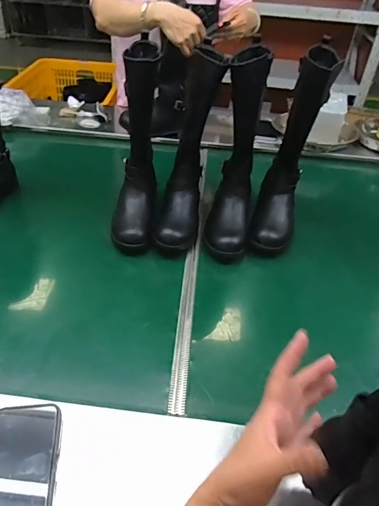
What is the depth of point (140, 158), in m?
0.71
